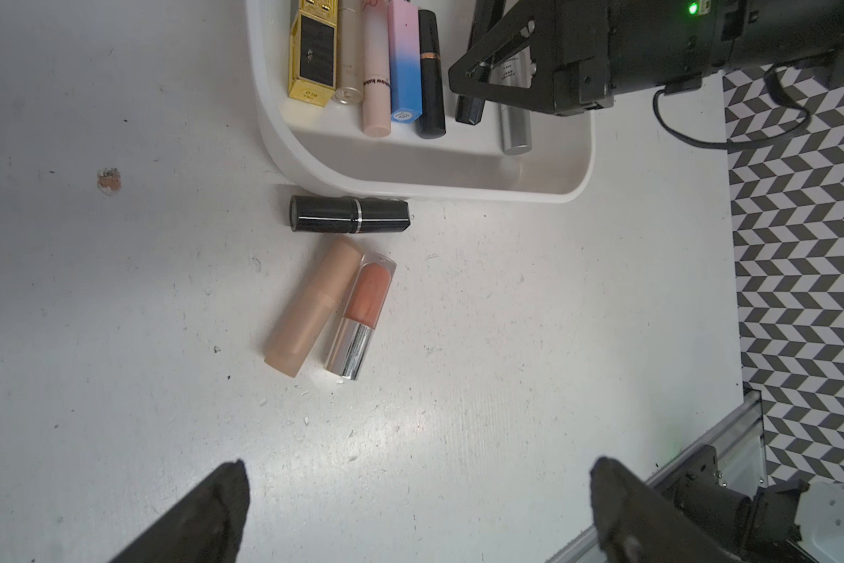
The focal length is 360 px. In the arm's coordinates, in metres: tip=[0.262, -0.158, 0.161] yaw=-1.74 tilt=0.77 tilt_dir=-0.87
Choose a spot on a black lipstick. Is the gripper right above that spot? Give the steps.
Black lipstick: at (486, 14)
Spot straight below the gripper: (273, 371)
Error right in the image ~ 0.121 m
Error up in the image ~ 0.228 m
Image right, in the arm's axes = (cos(yaw), sin(yaw)) = (cos(-1.74), sin(-1.74)) = (-0.168, -0.986)
Image up, in the arm's axes = (-sin(yaw), cos(yaw)) = (0.986, -0.168)
Move = error right * image right + error up * image up = 0.121 * (-0.168, -0.986) + 0.228 * (0.986, -0.168) = (0.204, -0.158) m
Target = tip + move = (0.262, -0.158) + (0.204, -0.158) = (0.466, -0.316) m
Distance to move = sqrt(0.204**2 + (-0.158)**2) = 0.258 m
Lined up (within 0.02 m)? 0.258 >= 0.02, so no
